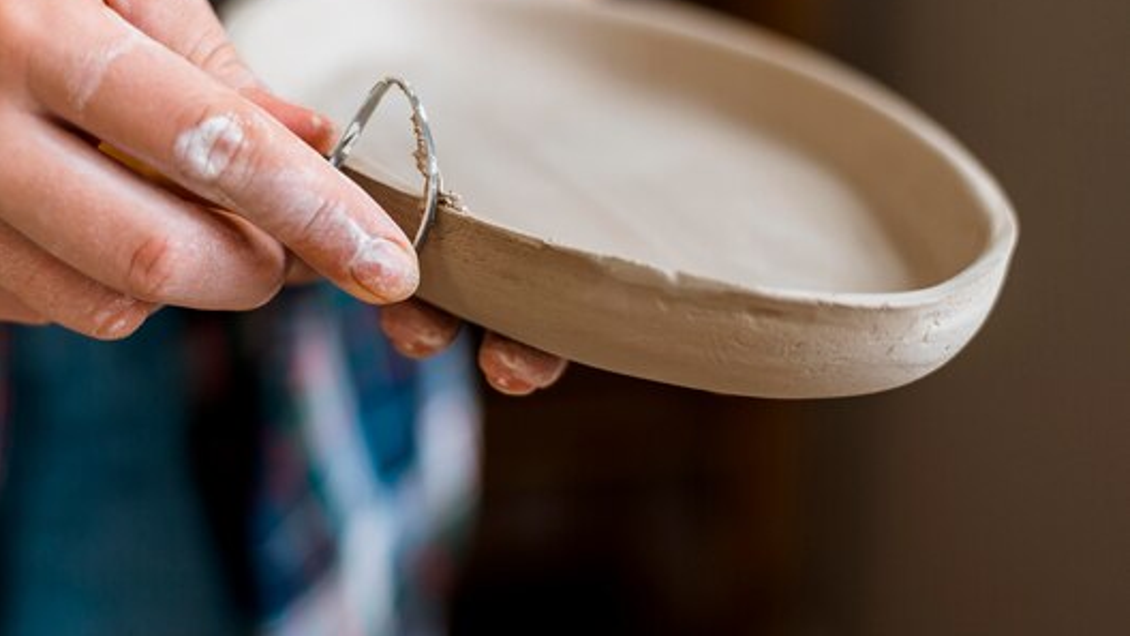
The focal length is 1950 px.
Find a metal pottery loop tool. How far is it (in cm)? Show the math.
Location: (418, 155)
Endpoints: (371, 91), (435, 219)
Apparent span = √((435 - 371)² + (219 - 91)²) = 143 px
Real span ≈ 2.9 cm
Distance = focal length × real span / apparent span = 1950 × 2.9 / 143 = 39.5 cm
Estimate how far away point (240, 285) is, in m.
0.39
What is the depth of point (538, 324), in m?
0.38
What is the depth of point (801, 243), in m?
0.45
